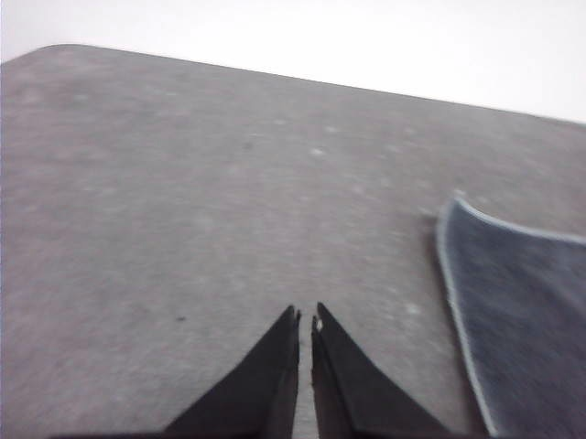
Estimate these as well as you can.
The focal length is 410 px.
Input: The point at 420,170 is it farther from camera than the point at 441,426? True or false?
Output: true
Input: Depth estimate for the point at 198,261, please.
Output: 29.6 centimetres
Input: From the camera, how far is the point at 449,411?
Output: 22.9 centimetres
Input: Which sits in front relative to the camera, the point at 54,374 or the point at 402,202?
Output: the point at 54,374
Input: Does the point at 354,90 fall at a range of less than 40 centimetres from the camera? True or false?
Output: false
